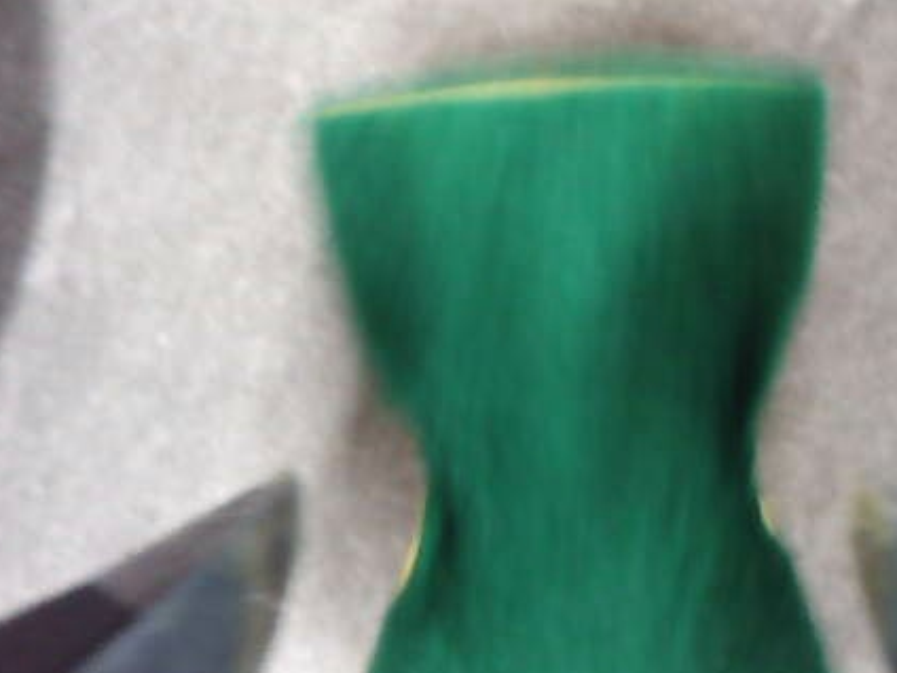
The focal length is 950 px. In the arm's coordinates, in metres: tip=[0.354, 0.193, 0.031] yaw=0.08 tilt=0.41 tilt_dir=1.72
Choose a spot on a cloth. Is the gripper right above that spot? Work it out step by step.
Cloth: pixel (582, 483)
Where the gripper would land: (576, 496)
Error right in the picture ≈ 0.001 m
Error up in the picture ≈ 0.004 m
Picture right, in the arm's axes = (cos(yaw), sin(yaw)) = (cos(0.08), sin(0.08)) = (0.997, 0.080)
Picture up, in the arm's axes = (-sin(yaw), cos(yaw)) = (-0.080, 0.997)
Move = error right · picture right + error up · picture up = 0.001 · (0.997, 0.080) + 0.004 · (-0.080, 0.997) = (0.001, 0.004) m
Target = tip + move = (0.354, 0.193) + (0.001, 0.004) = (0.355, 0.197) m
Length of the move = √(0.001² + 0.004²) = 0.004 m
Lined up (within 0.02 m)? 0.004 < 0.02, so yes
